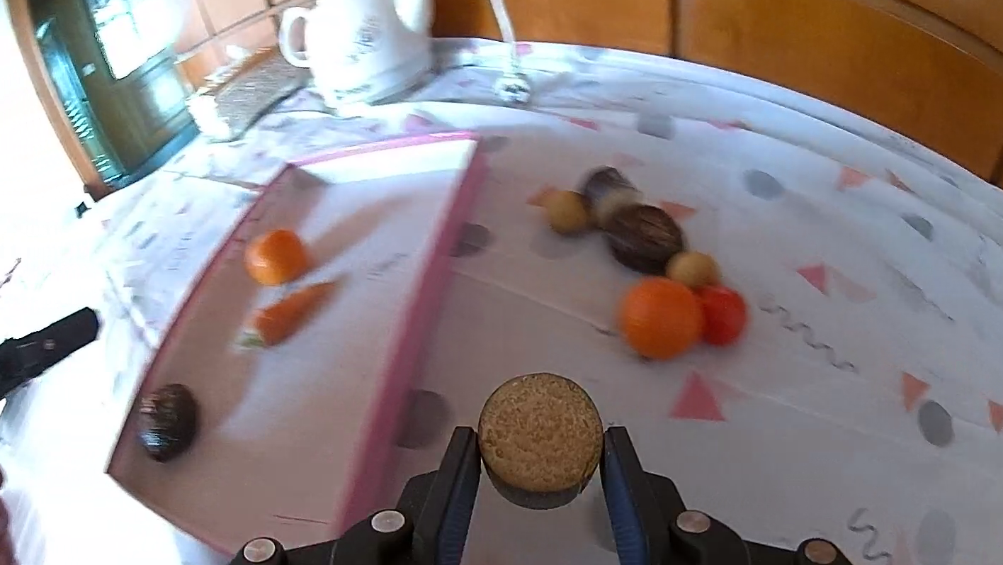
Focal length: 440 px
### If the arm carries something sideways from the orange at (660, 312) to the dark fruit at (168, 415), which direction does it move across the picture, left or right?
Left.

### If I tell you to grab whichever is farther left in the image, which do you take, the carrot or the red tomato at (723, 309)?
The carrot.

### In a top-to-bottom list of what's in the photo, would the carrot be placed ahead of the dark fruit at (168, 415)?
Yes.

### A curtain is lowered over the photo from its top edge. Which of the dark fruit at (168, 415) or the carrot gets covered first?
The carrot.

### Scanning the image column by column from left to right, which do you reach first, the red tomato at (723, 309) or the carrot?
The carrot.

